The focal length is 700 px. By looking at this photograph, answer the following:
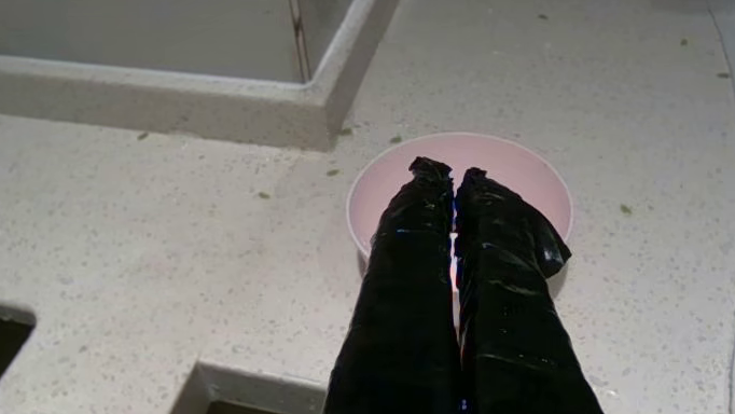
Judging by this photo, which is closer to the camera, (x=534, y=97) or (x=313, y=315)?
(x=313, y=315)

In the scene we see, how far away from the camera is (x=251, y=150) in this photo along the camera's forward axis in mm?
509

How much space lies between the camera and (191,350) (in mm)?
394

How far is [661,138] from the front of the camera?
0.492m

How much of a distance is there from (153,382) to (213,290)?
65 mm

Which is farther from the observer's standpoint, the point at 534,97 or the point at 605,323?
the point at 534,97

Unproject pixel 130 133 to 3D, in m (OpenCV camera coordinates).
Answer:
(-0.175, -0.054, 0.532)

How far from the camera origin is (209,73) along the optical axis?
19.66 inches

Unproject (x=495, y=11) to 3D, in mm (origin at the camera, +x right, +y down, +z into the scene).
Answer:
(111, -169, 629)

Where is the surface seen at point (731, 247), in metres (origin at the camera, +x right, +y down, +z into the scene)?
(0.216, 0.024, 0.418)

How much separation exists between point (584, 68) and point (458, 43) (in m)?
0.105

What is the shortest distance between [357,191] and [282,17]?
12.8 cm

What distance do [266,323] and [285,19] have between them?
19.1 centimetres

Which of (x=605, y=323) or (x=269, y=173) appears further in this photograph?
(x=269, y=173)

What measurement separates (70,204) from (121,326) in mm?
118

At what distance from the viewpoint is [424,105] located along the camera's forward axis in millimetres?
538

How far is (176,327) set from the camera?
406 mm

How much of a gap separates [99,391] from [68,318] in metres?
0.059

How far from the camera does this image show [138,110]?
1.713 feet

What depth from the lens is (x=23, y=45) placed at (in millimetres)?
528

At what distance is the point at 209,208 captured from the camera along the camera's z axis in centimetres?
47.0
